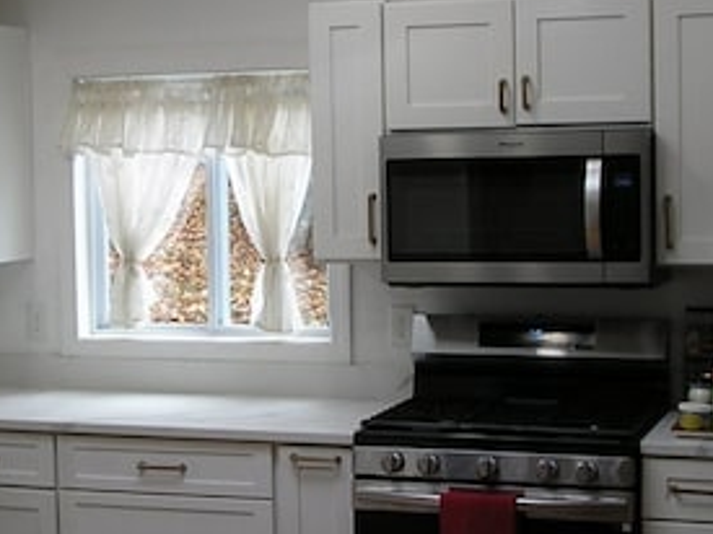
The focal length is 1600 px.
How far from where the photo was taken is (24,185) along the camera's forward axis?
202 inches

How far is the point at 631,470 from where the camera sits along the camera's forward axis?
13.1 ft

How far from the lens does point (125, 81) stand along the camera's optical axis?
5.09 m

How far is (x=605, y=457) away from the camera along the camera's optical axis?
13.2 feet

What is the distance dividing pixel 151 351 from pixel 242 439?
0.82m

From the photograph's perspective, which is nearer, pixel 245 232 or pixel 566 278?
pixel 566 278

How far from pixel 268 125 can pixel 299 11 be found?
0.36 metres

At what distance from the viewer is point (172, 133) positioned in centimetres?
502

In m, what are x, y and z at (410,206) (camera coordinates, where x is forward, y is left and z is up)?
(4.35, -0.15, 0.16)

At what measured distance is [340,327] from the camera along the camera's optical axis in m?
4.85

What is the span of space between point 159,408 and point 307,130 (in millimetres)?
958

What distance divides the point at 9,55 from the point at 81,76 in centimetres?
24

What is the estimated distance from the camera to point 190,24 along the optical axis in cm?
496

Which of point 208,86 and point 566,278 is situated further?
point 208,86

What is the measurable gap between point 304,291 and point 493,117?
976 mm

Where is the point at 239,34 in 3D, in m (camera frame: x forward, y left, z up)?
(4.90, 0.36, 0.71)

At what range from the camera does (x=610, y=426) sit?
412 cm

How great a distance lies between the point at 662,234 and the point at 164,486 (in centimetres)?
154

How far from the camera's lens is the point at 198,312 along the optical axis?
202 inches

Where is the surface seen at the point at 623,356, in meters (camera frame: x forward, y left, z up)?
(4.49, -0.74, -0.25)
